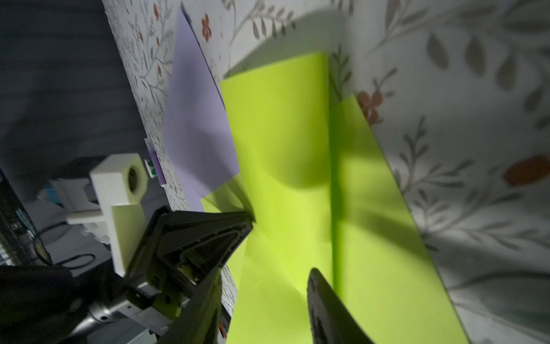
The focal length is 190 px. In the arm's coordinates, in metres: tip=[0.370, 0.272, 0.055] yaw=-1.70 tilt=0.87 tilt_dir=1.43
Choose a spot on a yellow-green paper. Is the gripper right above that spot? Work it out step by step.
Yellow-green paper: at (316, 187)
Spot straight below the gripper: (317, 238)
Gap right in the image ≈ -0.004 m
Gap up in the image ≈ 0.033 m
Image right, in the arm's axes = (cos(yaw), sin(yaw)) = (cos(-1.70), sin(-1.70)) = (-0.129, -0.992)
Image up, in the arm's axes = (-sin(yaw), cos(yaw)) = (0.992, -0.129)
Move = gap right · image right + gap up · image up = -0.004 · (-0.129, -0.992) + 0.033 · (0.992, -0.129) = (0.033, 0.000) m
New position = tip + move = (0.370, 0.272) + (0.033, 0.000) = (0.403, 0.272) m
Length of the move = √(0.033² + 0.000²) = 0.033 m
Lined up (within 0.02 m)? 0.033 ≥ 0.02, so no
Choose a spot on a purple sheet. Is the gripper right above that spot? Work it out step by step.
Purple sheet: at (199, 146)
Spot straight below the gripper: (317, 238)
Gap right in the image ≈ -0.187 m
Gap up in the image ≈ 0.003 m
Image right, in the arm's axes = (cos(yaw), sin(yaw)) = (cos(-1.70), sin(-1.70)) = (-0.129, -0.992)
Image up, in the arm's axes = (-sin(yaw), cos(yaw)) = (0.992, -0.129)
Move = gap right · image right + gap up · image up = -0.187 · (-0.129, -0.992) + 0.003 · (0.992, -0.129) = (0.027, 0.185) m
New position = tip + move = (0.370, 0.272) + (0.027, 0.185) = (0.397, 0.457) m
Length of the move = √(0.027² + 0.185²) = 0.187 m
Lined up (within 0.02 m)? 0.187 ≥ 0.02, so no
